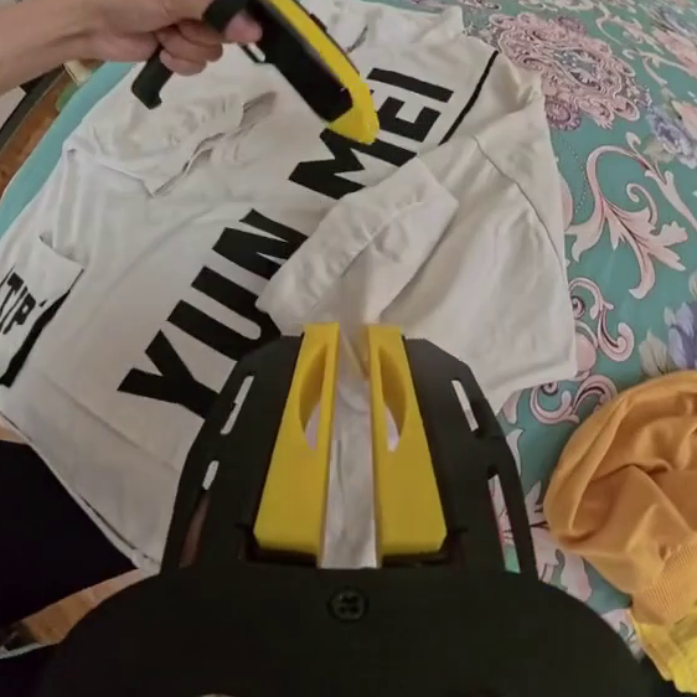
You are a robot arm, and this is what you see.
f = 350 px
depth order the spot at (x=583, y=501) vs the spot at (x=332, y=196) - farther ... the spot at (x=332, y=196)
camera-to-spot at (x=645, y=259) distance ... 203 millimeters
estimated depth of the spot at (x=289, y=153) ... 251 millimeters
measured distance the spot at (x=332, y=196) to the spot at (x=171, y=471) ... 222 millimeters
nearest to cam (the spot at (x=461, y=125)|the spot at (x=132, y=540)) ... the spot at (x=132, y=540)
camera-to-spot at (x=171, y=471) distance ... 205 millimeters
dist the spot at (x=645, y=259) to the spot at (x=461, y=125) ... 180 millimeters
